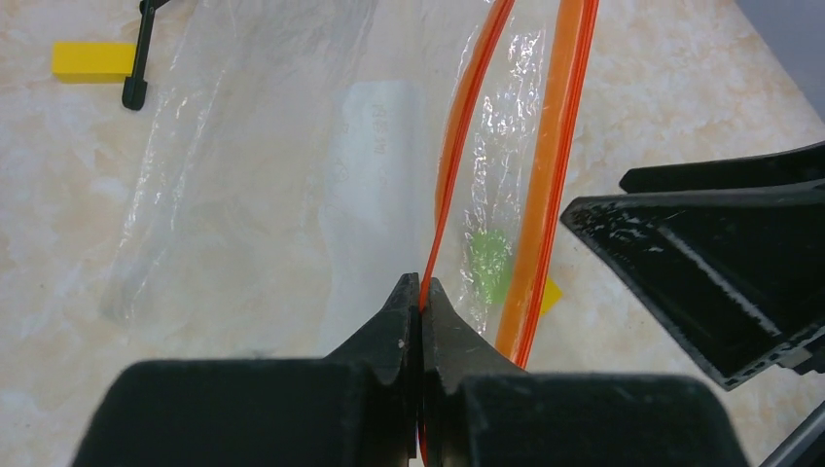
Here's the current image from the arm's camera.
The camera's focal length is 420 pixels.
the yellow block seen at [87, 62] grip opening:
1.1 in.
